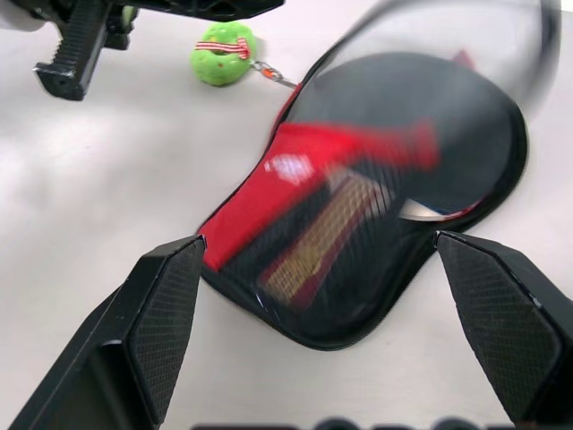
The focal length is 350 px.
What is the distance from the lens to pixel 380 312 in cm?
20.4

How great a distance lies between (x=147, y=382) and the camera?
0.208ft

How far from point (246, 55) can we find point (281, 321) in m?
0.25

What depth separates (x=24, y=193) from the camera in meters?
0.26

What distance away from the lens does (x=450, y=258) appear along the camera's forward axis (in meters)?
0.10

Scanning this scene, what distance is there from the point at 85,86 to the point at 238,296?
0.12 m

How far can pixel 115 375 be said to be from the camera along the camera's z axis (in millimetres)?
59

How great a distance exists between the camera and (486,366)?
7.9cm

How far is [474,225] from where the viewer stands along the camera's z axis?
0.769 feet

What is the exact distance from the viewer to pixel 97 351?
5.7 centimetres

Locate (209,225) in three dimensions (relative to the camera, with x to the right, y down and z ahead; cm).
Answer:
(-4.8, 0.7, 22.6)

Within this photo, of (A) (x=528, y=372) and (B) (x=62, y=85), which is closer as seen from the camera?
(A) (x=528, y=372)

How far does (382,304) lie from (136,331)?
0.562 ft

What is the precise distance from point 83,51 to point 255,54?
0.23m

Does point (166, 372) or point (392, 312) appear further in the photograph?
point (392, 312)

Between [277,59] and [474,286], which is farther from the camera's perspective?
[277,59]

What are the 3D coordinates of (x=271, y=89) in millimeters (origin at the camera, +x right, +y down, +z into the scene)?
(-11, -115, 319)

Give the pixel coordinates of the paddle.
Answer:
(430, 125)
